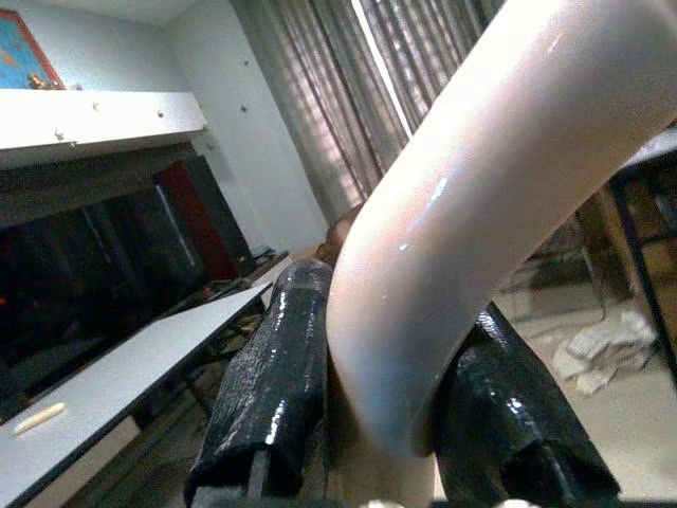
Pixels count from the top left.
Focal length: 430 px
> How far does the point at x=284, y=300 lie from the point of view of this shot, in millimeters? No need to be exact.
71 millimeters
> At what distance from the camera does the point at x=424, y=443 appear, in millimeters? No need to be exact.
67 millimeters
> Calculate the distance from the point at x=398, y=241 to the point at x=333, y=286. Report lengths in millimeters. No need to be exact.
14 millimeters
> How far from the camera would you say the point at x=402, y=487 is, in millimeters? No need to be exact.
69 millimeters
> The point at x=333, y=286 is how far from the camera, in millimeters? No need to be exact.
67 millimeters
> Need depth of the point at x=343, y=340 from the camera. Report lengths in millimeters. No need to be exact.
63 millimeters
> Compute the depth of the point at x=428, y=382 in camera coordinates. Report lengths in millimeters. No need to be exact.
62 millimeters
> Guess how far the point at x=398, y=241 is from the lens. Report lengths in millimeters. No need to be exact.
58 millimeters
